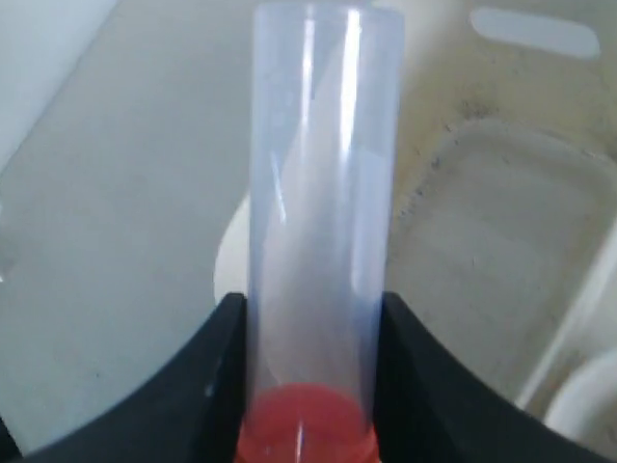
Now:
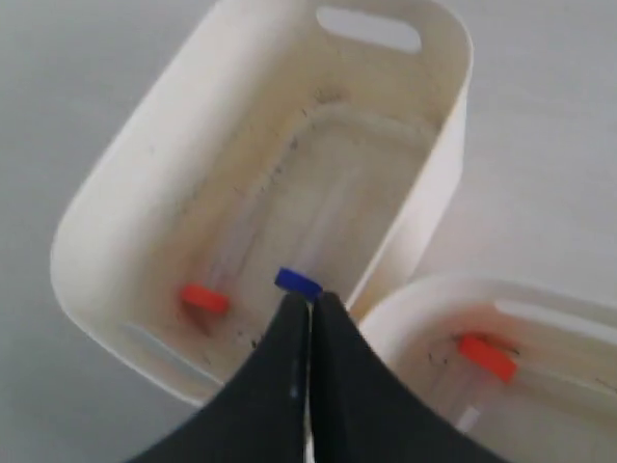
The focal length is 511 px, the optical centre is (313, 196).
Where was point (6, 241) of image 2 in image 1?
[156, 252]
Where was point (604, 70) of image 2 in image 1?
out of view
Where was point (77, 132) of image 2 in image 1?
[220, 151]
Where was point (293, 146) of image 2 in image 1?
[436, 169]
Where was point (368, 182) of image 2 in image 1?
[523, 209]
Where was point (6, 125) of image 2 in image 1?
[158, 144]
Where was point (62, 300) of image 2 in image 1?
hidden
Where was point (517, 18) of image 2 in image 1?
out of view
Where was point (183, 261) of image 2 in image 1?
hidden
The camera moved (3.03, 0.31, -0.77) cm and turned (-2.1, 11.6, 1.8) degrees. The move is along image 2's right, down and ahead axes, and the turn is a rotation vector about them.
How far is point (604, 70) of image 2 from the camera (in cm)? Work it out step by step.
Match in image 1: out of view, so can't triangulate
Depth ≈ 37.9 cm
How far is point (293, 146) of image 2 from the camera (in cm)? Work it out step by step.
Match in image 1: (436, 169)
Lens distortion: small
With the camera's turn undone = (436, 169) rotated by (2.1, -11.6, -1.8) degrees = (329, 149)
Parallax in x = 329 - 293 = 36 px
Pixels from centre = 329 - 313 = 16 px
Depth = (focal length * move right - pixels from centre * move ahead) / parallax = (511 * 3.03 - 16 * (-0.77)) / 36 = (1548.33 - (-12.32)) / 36 = 1560.65 / 36 = 43.4 cm
